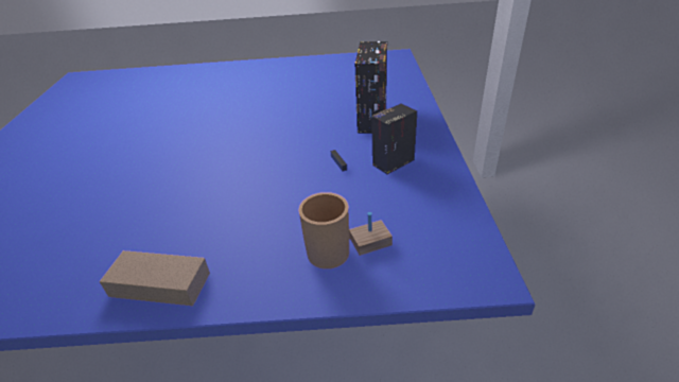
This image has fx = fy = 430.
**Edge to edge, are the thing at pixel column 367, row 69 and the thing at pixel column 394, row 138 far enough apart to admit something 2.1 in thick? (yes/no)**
Yes.

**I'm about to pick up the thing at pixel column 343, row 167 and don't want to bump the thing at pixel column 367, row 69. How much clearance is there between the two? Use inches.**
4.1

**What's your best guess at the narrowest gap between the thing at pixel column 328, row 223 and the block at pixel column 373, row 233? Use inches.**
0.4

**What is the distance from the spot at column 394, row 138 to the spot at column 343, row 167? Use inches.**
5.1

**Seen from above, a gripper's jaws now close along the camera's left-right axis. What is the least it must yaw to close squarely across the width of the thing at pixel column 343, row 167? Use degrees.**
20

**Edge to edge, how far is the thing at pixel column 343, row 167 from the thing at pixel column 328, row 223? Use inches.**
8.0

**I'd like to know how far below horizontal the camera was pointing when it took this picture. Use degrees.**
38

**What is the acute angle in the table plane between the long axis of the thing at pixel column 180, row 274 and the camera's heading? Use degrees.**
78

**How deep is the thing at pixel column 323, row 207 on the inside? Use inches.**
3.9

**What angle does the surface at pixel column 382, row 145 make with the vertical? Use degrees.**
0

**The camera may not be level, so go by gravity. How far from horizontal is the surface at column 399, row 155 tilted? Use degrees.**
90

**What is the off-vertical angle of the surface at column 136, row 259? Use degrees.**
90

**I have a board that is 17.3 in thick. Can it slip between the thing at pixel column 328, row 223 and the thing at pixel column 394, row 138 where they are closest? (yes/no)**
No.

